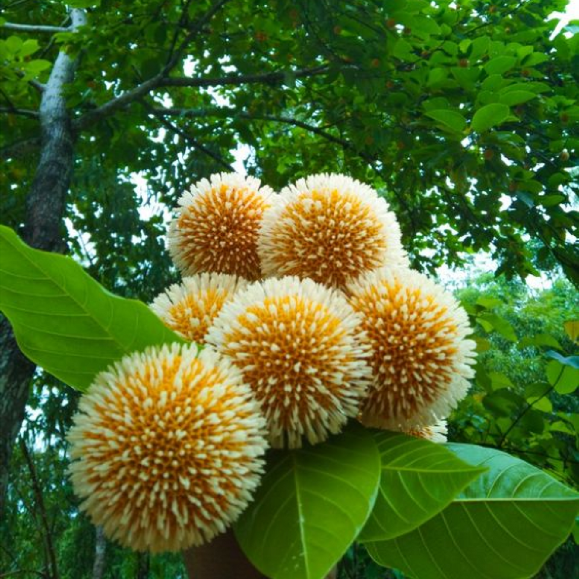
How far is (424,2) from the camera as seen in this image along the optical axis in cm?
92

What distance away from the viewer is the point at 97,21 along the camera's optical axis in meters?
1.27

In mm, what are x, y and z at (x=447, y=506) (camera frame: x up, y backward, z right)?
(-83, -237, 61)

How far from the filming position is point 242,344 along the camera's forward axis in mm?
224

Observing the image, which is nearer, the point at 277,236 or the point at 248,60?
the point at 277,236

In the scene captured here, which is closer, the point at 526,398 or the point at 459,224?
the point at 526,398

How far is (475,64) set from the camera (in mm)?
1030

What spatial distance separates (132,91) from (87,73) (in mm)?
121

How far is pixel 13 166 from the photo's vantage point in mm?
1705

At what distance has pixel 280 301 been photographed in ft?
0.76

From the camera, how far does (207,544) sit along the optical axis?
0.25 metres

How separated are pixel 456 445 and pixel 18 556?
7.51 ft

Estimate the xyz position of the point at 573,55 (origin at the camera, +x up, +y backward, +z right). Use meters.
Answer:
(0.42, -1.11, 0.51)

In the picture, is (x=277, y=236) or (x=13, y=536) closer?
(x=277, y=236)

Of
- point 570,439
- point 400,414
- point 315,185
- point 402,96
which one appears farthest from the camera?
point 570,439

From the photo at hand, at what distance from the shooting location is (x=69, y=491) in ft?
6.51

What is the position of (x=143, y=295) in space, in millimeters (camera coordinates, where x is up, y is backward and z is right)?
(-18, -1866, -440)

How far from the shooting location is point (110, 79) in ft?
4.25

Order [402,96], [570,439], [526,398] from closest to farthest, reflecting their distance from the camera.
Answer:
1. [526,398]
2. [402,96]
3. [570,439]

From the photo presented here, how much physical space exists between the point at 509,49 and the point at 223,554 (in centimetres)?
96

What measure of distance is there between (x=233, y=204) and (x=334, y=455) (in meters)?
0.13

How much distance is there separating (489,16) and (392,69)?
0.44 m

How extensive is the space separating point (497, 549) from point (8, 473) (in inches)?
53.7
